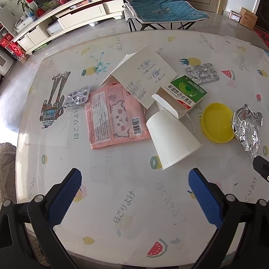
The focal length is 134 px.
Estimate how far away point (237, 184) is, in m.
0.185
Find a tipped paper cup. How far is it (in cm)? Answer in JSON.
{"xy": [171, 138], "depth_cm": 18.6}
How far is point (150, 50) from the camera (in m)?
0.240
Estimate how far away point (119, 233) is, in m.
0.210
